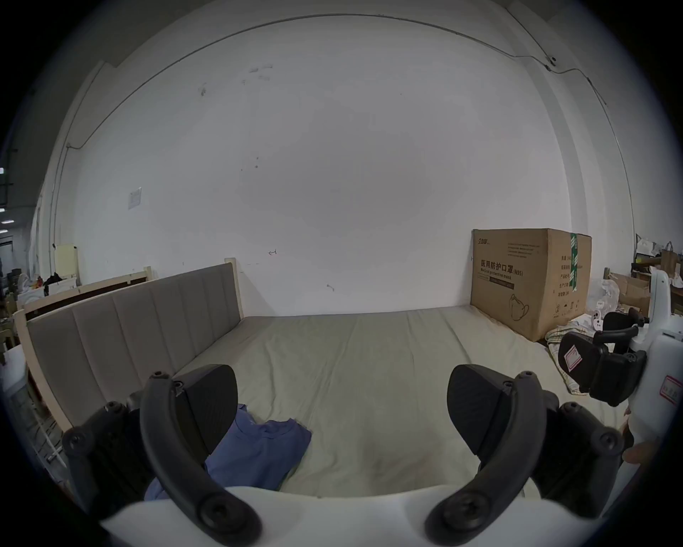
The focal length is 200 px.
The spot at (226, 271) sits 101.9 cm from the camera.
The depth of the spot at (348, 264) is 114.5 cm.
From the lens, the spot at (308, 122) is about 99.8 cm away.
Relative to the camera, the spot at (343, 381) sits at a depth of 57.1 cm.
In this photo, of the spot at (454, 395) and the spot at (436, 221), the more distant one is the spot at (436, 221).
The distance of the spot at (436, 221) from the spot at (454, 395) is about 120.4 cm.
The camera sees the spot at (287, 130) at a depth of 100.7 cm.
